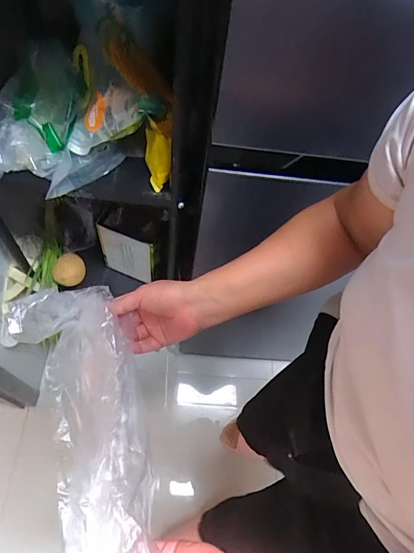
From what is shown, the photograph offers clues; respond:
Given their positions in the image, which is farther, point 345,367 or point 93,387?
point 93,387

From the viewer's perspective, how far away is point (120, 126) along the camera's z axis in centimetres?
60.4

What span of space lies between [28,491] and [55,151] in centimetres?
105.8

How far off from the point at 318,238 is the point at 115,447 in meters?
0.299

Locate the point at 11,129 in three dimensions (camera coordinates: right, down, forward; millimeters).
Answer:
(-310, -233, 599)

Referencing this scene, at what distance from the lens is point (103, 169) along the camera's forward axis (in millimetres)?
656

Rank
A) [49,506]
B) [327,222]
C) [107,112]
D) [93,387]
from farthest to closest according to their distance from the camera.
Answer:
[49,506] > [107,112] > [327,222] > [93,387]

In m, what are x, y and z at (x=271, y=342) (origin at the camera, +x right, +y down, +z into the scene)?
(0.221, 0.227, 1.293)

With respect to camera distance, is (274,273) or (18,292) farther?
(18,292)

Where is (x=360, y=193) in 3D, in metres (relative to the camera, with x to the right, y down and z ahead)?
(0.152, -0.082, 0.374)

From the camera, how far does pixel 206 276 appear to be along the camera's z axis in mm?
446

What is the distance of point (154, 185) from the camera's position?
0.668 meters

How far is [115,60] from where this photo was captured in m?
0.616

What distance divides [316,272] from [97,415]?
0.279 meters

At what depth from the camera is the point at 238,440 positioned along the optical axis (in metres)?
1.162

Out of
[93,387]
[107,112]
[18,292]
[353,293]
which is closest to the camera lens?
[353,293]

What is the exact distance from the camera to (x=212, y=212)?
69.8 cm

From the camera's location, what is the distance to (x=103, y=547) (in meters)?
0.309

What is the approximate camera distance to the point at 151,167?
0.674m

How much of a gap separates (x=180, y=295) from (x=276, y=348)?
36.83 inches

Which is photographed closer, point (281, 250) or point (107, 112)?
point (281, 250)

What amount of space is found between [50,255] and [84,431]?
0.731 m

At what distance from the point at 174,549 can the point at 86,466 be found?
117 millimetres
